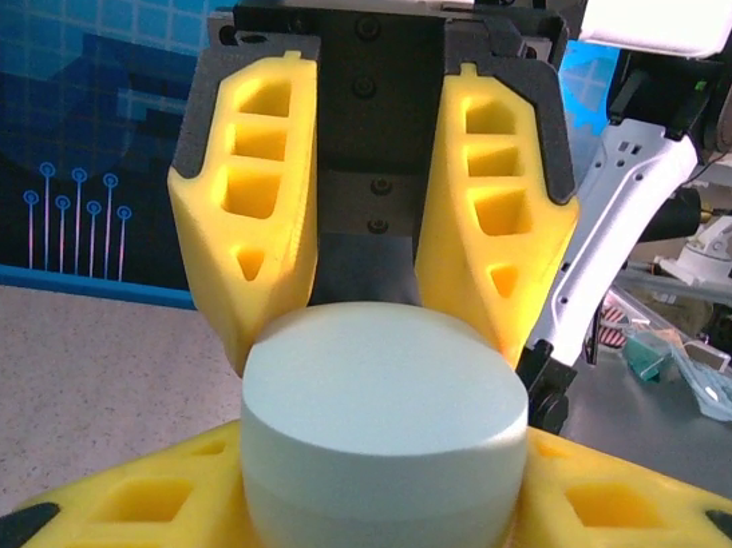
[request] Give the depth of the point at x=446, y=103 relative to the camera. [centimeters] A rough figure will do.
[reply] 11
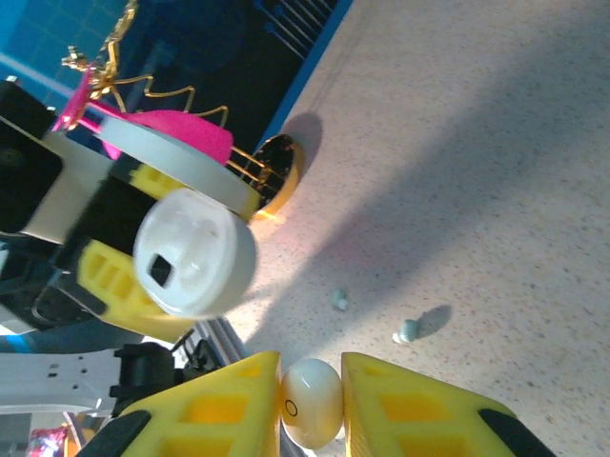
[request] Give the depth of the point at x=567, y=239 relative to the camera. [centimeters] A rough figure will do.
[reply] 29
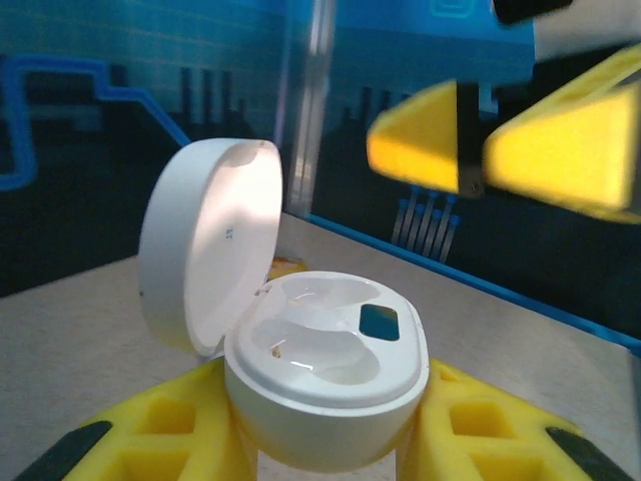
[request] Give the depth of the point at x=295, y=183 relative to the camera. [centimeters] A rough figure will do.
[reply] 92
